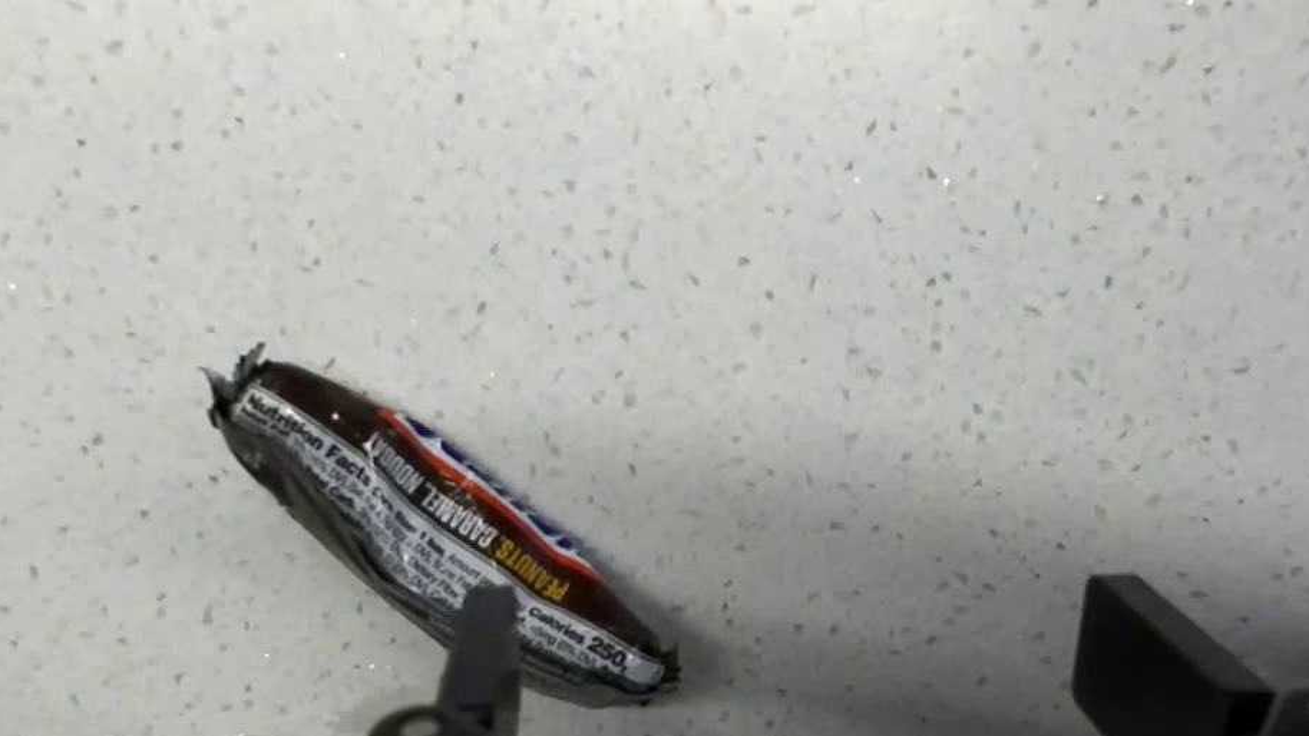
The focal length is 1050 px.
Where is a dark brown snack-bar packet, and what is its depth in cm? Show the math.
Pixel: (384, 489)
Edge pixels: (235, 370), (642, 700)
Apparent size = √((642 − 235)² + (700 − 370)²) = 524 px
Physical size ≈ 11.8 cm
Distance = focal length × physical size ÷ apparent size = 1050 × 11.8 ÷ 524 = 23.6 cm
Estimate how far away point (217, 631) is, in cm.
27.5
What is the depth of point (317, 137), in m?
0.242
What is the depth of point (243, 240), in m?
0.250
